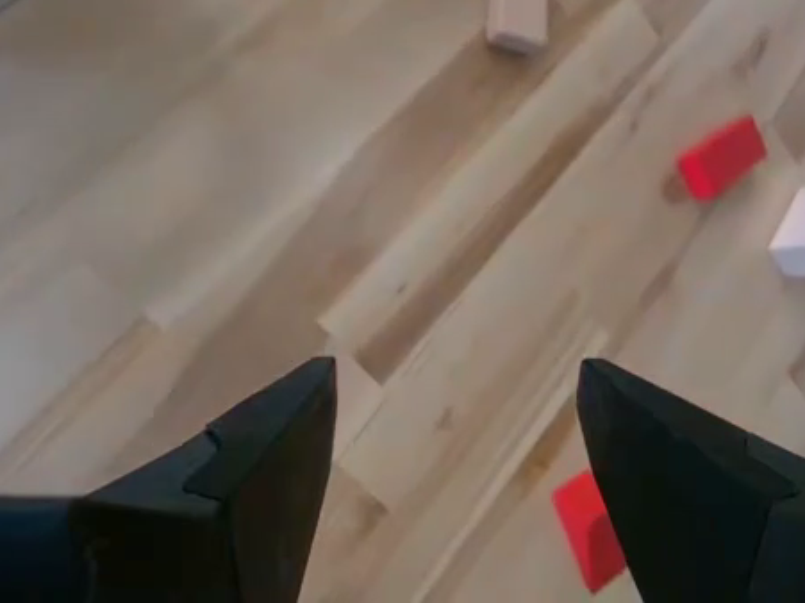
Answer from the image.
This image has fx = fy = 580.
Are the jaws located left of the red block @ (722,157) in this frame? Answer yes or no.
yes

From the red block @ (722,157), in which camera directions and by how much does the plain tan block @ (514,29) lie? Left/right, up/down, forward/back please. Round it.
left: 0.14 metres, up: 0.05 metres and back: 0.05 metres

